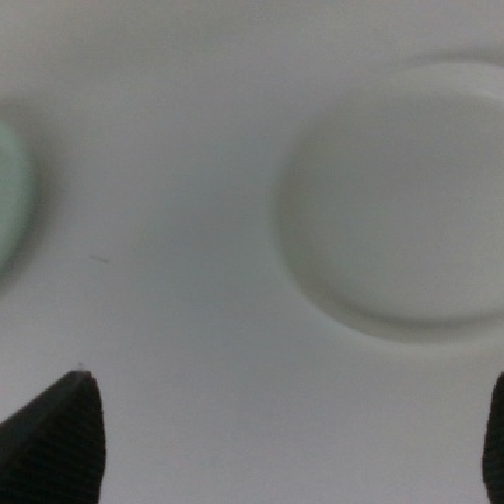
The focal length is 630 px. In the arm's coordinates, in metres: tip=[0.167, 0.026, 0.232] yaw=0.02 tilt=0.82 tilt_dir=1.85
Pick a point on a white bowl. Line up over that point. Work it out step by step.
White bowl: pixel (448, 196)
Spot straight below the gripper: (391, 497)
Error right in the picture: about 0.046 m
Error up in the picture: about 0.164 m
Picture right, in the arm's axes = (cos(yaw), sin(yaw)) = (cos(0.02), sin(0.02)) = (1.000, 0.020)
Picture up, in the arm's axes = (-sin(yaw), cos(yaw)) = (-0.020, 1.000)
Move = error right * picture right + error up * picture up = 0.046 * (1.000, 0.020) + 0.164 * (-0.020, 1.000) = (0.043, 0.165) m
New position = tip + move = (0.167, 0.026) + (0.043, 0.165) = (0.210, 0.191) m
Length of the move = sqrt(0.043^2 + 0.165^2) = 0.171 m
Lined up before moving (within 0.02 m)? 0.171 >= 0.02, so no
